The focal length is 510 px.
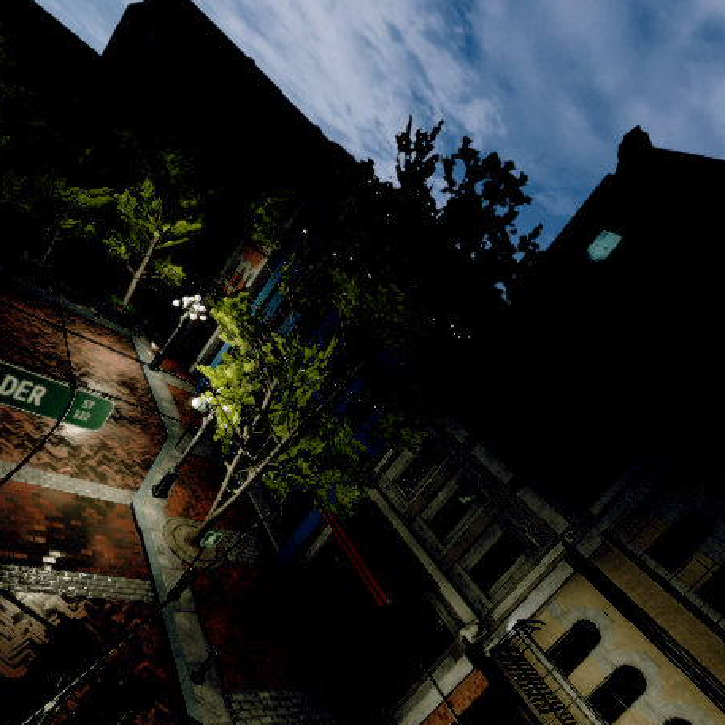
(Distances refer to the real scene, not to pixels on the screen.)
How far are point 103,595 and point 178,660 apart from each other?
6.57ft

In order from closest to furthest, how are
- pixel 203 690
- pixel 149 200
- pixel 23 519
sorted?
1. pixel 203 690
2. pixel 23 519
3. pixel 149 200

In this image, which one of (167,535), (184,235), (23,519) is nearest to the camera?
(23,519)

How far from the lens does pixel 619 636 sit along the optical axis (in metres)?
8.97

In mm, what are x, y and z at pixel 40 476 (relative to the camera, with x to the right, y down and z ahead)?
(-7541, 2702, 11376)

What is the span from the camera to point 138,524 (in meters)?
11.9

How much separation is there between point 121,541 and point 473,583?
26.6ft

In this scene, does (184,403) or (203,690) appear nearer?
(203,690)

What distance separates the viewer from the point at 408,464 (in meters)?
13.6

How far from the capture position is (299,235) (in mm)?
10708

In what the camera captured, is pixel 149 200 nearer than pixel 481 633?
No

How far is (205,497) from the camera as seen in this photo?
15.0 meters

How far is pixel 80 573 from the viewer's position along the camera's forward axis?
9661 mm

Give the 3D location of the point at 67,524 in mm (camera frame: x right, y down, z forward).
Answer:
(-6500, 3583, 10607)

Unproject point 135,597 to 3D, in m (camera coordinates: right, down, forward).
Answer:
(-4.78, 4.95, 10.02)

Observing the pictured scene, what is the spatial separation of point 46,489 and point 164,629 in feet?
14.2

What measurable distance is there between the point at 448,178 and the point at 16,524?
428 inches

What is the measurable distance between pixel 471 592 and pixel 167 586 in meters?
6.81

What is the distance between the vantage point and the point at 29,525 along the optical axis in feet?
32.5

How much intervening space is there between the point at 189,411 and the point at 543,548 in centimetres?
1424

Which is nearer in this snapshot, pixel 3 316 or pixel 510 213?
pixel 510 213

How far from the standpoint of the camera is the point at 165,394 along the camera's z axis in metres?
19.6

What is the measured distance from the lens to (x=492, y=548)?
11.1m
